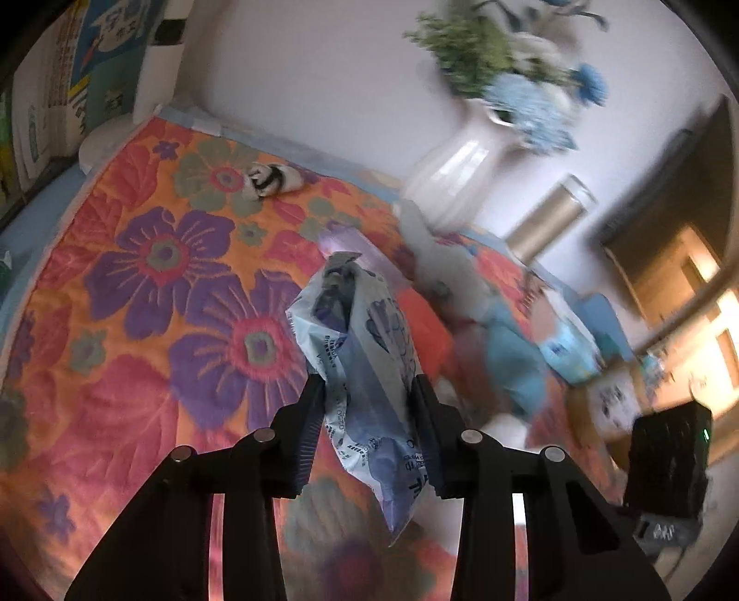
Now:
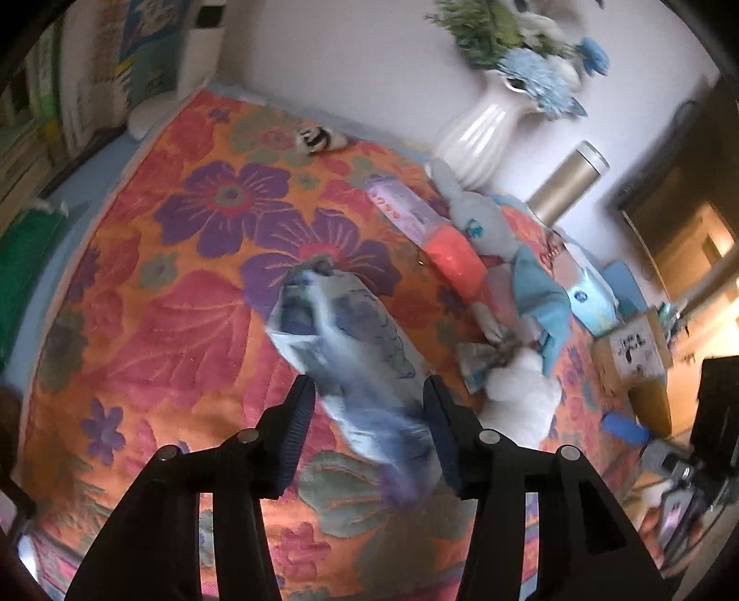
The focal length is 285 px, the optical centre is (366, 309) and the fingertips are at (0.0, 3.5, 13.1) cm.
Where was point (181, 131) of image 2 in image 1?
[123, 170]
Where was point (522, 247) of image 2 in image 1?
[496, 306]
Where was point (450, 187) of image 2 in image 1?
[418, 236]
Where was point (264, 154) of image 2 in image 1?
[210, 198]
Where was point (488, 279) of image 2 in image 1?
[455, 350]
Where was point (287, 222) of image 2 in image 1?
[222, 291]
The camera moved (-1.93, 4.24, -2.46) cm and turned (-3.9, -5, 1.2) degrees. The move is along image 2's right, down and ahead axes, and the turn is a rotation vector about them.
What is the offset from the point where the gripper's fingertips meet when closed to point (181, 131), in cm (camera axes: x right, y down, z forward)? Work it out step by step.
Same point in image 1: (123, 170)
Lens distortion: too large to triangulate
Estimated depth ≈ 18.1 cm
Right of the camera ≈ -16.9 cm
Down from the camera ≈ -16.3 cm
From the fingertips = (right, down, depth) - fingertips = (-16.9, -16.3, 18.1) - (0.0, 3.5, 13.1) = (-16.9, -19.8, 5.0) cm
Would closing now pinch that exact spot? no
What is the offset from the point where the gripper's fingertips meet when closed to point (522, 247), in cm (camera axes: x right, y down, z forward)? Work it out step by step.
Same point in image 1: (496, 306)
Lens distortion: too large to triangulate
Estimated depth ≈ 26.6 cm
Right of the camera ≈ 16.6 cm
Down from the camera ≈ -6.6 cm
From the fingertips = (right, down, depth) - fingertips = (16.6, -6.6, 26.6) - (0.0, 3.5, 13.1) = (16.6, -10.1, 13.5) cm
Would closing now pinch that exact spot? no
